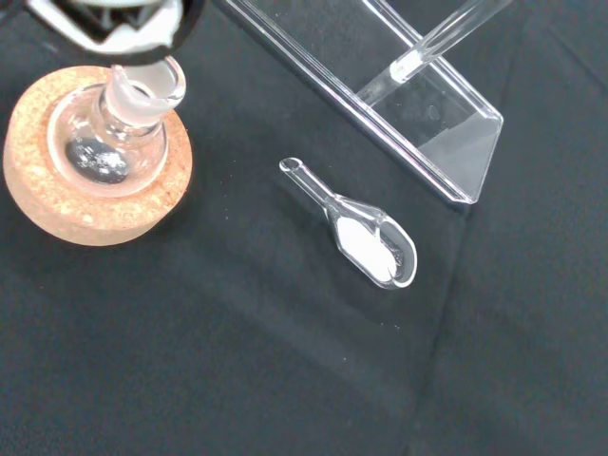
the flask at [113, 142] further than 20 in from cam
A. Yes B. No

B. No

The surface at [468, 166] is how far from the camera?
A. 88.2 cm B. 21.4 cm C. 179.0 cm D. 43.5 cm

D. 43.5 cm

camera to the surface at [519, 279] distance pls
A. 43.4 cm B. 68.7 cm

A. 43.4 cm

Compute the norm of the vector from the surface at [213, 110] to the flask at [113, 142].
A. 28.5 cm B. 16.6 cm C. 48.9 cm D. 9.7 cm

D. 9.7 cm

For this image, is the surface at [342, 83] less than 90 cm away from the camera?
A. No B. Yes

B. Yes

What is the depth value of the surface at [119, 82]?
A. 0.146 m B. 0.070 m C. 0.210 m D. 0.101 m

C. 0.210 m

